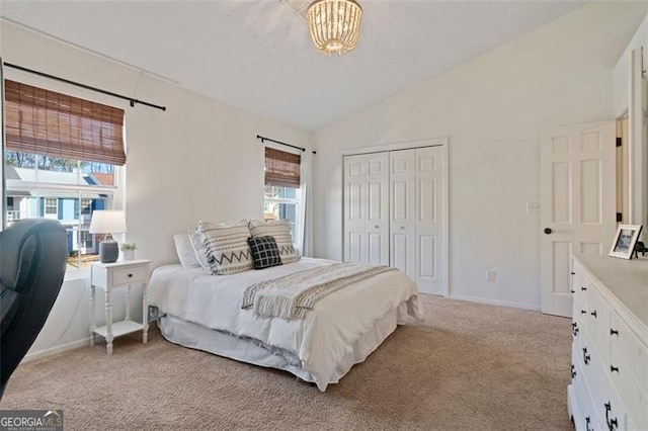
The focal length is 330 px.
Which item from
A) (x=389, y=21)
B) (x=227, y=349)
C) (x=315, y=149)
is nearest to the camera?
(x=227, y=349)

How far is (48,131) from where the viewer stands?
8.34 ft

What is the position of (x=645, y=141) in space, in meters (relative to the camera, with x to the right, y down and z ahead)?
(2.13, -0.49, 2.19)

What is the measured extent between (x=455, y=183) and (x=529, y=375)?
2554 millimetres

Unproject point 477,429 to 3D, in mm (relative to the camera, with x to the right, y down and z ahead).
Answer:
(789, 1101, 1695)

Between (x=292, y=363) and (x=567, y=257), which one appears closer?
(x=292, y=363)

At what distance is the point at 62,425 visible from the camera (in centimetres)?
170

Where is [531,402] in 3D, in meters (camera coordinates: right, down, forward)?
(1.21, 1.09, 1.93)

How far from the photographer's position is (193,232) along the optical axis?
3.09m

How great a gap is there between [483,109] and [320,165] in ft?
8.16

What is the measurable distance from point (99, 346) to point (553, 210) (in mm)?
4582

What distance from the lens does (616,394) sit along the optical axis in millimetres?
1006

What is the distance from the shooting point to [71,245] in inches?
110

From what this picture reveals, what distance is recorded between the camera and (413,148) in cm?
457

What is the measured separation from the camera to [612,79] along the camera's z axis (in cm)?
340

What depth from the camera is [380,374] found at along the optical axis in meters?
2.26

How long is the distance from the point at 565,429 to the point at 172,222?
346 centimetres

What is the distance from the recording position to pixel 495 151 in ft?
13.1

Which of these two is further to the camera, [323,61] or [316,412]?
[323,61]

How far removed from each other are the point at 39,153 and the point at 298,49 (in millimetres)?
2383

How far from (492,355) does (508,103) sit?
291cm

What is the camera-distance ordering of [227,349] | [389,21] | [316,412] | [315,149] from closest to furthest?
1. [316,412]
2. [227,349]
3. [389,21]
4. [315,149]

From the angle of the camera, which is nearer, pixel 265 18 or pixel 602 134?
pixel 265 18
